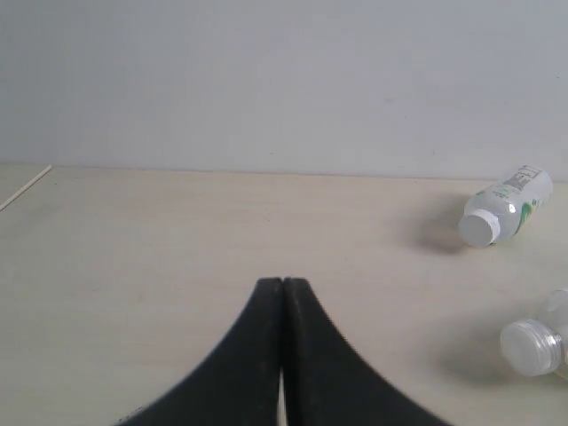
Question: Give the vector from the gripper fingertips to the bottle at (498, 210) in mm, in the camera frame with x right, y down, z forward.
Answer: [242, -12, 378]

